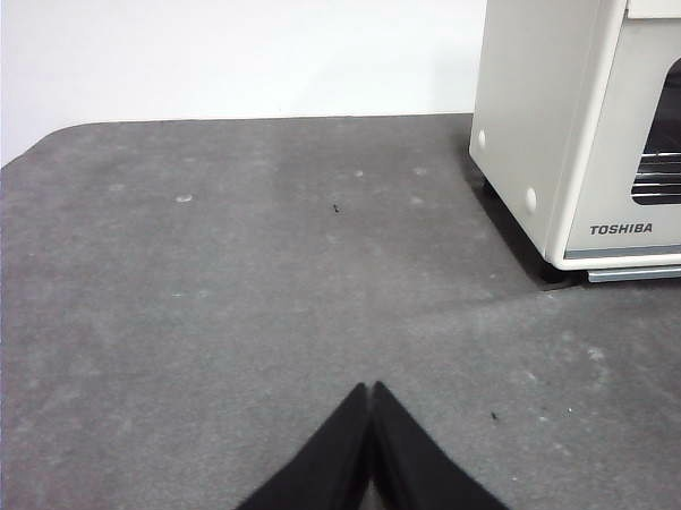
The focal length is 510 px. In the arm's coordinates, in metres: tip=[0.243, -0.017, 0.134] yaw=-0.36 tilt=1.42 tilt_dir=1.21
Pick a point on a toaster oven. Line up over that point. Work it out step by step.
Toaster oven: at (597, 135)
Going straight down, the gripper lands: below the image
Offset right in the image ~ 0.127 m
Offset up in the image ~ 0.199 m
Image right, in the arm's axes = (cos(yaw), sin(yaw)) = (cos(-0.36), sin(-0.36)) = (0.936, -0.352)
Image up, in the arm's axes = (-sin(yaw), cos(yaw)) = (0.352, 0.936)
Move = offset right * image right + offset up * image up = 0.127 * (0.936, -0.352) + 0.199 * (0.352, 0.936) = (0.189, 0.142) m
Target = tip + move = (0.243, -0.017) + (0.189, 0.142) = (0.432, 0.125) m
Distance to move = sqrt(0.189**2 + 0.142**2) = 0.236 m
Already lined up (within 0.02 m)? 0.236 >= 0.02, so no
